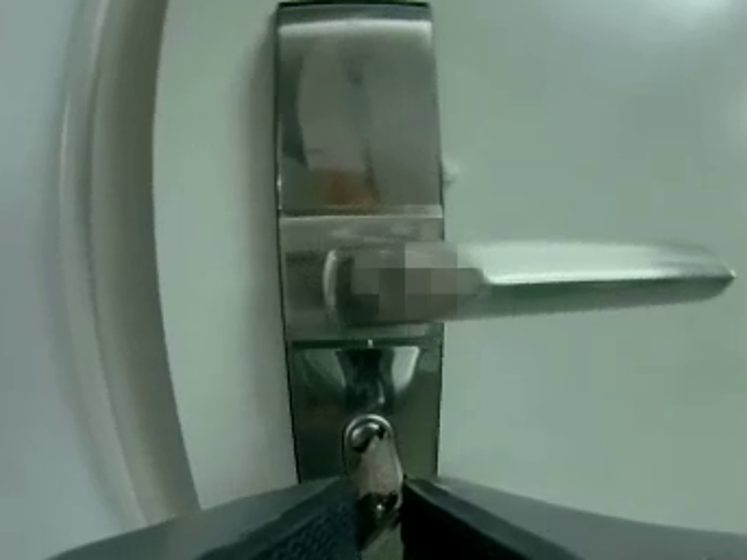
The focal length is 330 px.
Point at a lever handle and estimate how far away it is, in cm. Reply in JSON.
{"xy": [419, 282], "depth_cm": 7.7}
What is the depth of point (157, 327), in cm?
18.2
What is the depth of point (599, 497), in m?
0.16
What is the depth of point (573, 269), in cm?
7.4
